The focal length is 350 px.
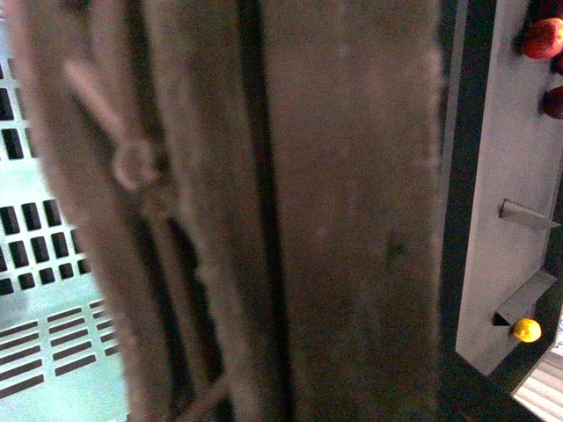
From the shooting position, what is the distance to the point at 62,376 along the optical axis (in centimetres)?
25.3

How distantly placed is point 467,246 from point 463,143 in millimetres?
173

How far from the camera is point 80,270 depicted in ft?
0.923

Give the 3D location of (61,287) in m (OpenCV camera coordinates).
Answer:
(-0.174, 0.058, 0.275)

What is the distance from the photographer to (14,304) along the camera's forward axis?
0.846 feet

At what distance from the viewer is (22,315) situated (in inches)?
10.22

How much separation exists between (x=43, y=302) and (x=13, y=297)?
0.064ft

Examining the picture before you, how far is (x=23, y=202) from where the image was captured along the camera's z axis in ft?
0.839

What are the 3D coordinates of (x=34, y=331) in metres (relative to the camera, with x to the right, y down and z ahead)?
(-0.184, 0.088, 0.260)

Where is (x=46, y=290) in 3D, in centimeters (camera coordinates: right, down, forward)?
(-18.2, 5.9, 27.0)

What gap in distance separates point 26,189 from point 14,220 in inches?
0.94

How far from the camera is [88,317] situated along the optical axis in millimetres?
278

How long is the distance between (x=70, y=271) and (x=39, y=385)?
0.082 metres

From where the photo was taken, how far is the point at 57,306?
27.2cm

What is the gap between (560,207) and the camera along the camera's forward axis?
104.7 cm

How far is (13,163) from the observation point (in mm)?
248
